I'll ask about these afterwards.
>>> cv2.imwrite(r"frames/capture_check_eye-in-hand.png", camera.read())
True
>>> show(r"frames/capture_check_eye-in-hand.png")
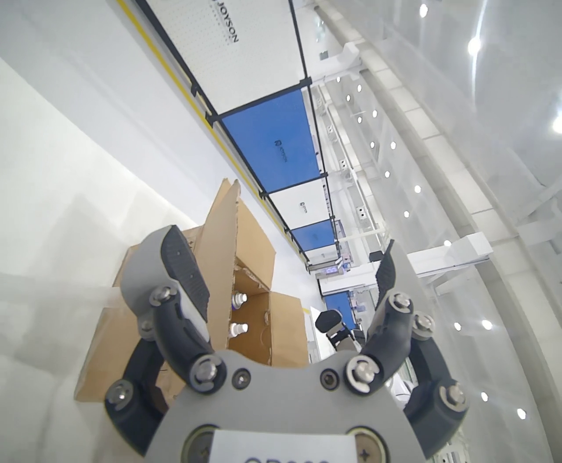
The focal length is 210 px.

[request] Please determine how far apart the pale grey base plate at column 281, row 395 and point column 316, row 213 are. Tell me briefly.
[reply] 14.1ft
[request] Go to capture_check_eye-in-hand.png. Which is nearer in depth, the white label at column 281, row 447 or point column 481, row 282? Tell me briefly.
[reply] It looks like the white label at column 281, row 447 is nearer.
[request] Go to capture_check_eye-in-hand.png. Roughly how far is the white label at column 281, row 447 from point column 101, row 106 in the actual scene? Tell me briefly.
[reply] The distance is about 5.2ft.
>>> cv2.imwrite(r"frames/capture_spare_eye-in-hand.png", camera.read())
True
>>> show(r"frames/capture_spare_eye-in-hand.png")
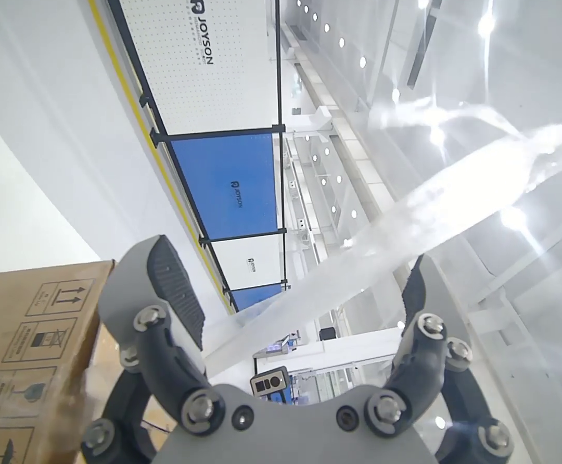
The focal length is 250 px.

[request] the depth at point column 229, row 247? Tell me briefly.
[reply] Estimated at 11.7ft.
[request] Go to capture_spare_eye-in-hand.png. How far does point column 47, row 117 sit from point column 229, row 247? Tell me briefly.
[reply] Around 8.5ft.
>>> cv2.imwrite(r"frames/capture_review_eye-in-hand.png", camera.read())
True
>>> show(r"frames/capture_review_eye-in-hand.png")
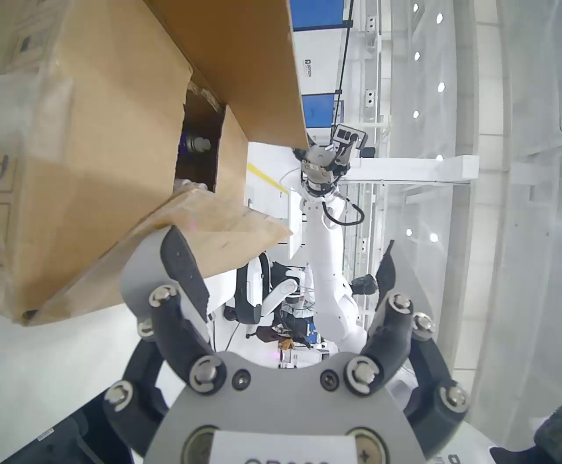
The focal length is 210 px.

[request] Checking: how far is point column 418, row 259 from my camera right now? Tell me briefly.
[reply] Roughly 21.1ft.
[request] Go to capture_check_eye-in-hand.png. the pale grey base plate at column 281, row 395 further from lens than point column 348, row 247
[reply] No.
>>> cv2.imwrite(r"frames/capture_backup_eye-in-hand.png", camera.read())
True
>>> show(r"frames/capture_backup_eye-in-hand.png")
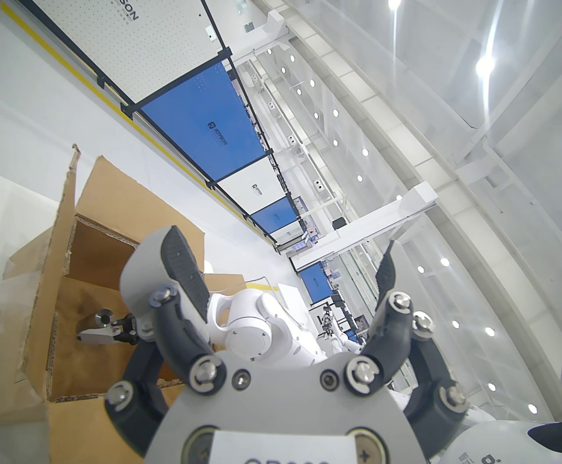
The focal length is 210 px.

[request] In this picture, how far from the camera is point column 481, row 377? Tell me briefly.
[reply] About 17.8ft.
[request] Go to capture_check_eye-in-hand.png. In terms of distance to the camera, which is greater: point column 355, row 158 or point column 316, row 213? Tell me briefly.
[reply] Point column 355, row 158, I'd say.
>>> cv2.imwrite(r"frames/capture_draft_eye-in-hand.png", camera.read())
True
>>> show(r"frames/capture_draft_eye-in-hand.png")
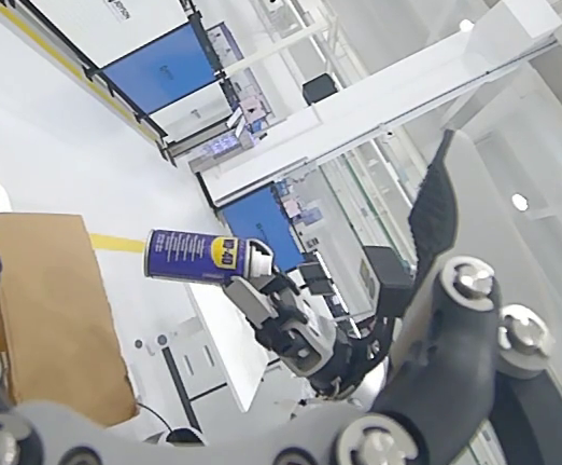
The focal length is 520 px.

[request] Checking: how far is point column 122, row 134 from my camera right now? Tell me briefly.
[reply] The depth is 14.6ft.
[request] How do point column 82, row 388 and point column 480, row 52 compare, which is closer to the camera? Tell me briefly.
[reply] Point column 82, row 388 is the nearer one.
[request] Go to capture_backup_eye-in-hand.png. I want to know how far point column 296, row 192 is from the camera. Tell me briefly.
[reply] I'd estimate 24.9ft.
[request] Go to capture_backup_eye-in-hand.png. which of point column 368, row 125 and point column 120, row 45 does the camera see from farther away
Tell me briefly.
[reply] I think point column 368, row 125.
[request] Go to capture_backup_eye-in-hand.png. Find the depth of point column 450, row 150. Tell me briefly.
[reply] Depth: 15.7ft.
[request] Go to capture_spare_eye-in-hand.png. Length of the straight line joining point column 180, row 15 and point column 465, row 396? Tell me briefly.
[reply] About 7.7ft.
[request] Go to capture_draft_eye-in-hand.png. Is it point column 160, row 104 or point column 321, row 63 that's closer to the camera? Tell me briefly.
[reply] Point column 160, row 104 is closer.
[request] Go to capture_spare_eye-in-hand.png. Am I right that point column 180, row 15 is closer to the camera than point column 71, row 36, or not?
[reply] No.
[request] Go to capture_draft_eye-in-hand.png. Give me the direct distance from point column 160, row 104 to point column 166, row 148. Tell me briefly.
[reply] roughly 2.9ft
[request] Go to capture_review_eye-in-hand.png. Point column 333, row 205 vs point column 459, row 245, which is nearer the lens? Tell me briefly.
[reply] Closer: point column 333, row 205
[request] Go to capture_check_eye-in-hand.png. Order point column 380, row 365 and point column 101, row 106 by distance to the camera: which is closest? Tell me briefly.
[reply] Point column 380, row 365, I think.
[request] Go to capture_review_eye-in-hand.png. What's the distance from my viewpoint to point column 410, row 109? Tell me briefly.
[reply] Roughly 19.3ft from the viewpoint.
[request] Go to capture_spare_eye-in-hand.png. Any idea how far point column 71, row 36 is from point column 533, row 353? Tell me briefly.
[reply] Close to 21.9ft.
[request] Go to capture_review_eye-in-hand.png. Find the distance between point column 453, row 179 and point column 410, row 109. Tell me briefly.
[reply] That's roughly 8.6ft.
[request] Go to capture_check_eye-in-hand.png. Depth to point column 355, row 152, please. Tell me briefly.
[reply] Close to 26.8ft.
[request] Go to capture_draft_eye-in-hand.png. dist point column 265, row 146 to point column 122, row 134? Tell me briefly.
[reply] It's about 8.6ft.
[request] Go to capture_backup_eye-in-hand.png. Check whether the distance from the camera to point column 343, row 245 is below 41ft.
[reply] Yes.
